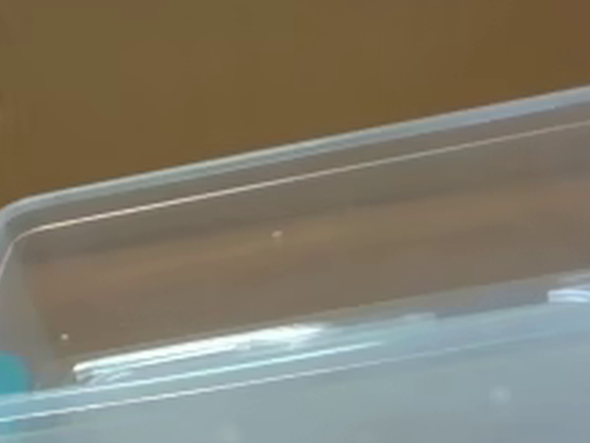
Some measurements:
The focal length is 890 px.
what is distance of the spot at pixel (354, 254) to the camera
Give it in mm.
469
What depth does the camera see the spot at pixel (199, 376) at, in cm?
27.6
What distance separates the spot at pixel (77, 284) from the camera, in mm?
443
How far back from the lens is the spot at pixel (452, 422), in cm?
30.2
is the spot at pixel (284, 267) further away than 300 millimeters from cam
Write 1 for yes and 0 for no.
1
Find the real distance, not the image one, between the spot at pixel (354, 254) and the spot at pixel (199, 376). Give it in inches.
8.0
